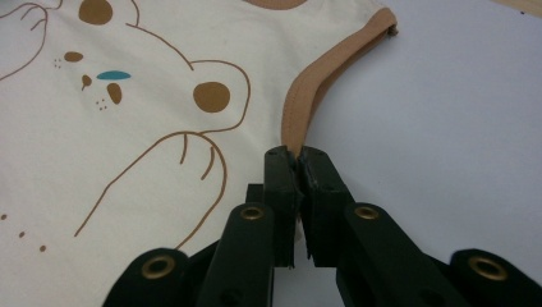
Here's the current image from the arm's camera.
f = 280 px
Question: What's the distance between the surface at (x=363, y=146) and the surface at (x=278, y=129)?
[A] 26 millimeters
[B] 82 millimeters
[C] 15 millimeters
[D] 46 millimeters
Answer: [D]

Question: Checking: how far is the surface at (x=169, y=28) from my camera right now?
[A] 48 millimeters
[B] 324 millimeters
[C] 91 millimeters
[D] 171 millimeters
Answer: [D]

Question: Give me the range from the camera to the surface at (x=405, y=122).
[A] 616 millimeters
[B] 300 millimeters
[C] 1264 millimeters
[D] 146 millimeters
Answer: [D]

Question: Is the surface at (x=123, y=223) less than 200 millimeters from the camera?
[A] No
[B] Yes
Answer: [B]

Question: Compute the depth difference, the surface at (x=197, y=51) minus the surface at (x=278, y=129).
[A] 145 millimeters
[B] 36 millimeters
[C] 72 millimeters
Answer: [B]

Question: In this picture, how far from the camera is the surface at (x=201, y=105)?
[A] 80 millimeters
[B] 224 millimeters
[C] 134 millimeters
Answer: [C]

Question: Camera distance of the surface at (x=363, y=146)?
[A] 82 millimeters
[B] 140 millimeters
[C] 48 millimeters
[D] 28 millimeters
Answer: [B]

